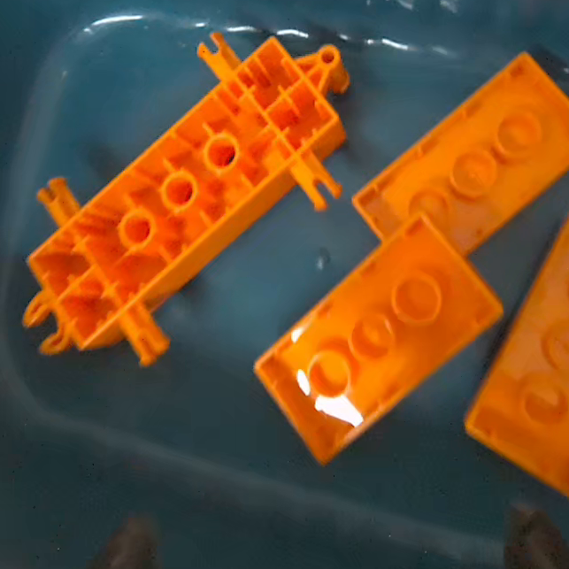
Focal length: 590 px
To get rid of the small orange lego at pixel column 411, row 306 with a single half-width crop, which side should I cut away, left or right?

Right

In photo terms, if a rope tied to the small orange lego at pixel column 411, row 306 is pulled rightwards, does the small orange lego at pixel column 411, row 306 move toward the centre or away from the centre?

Away from the centre

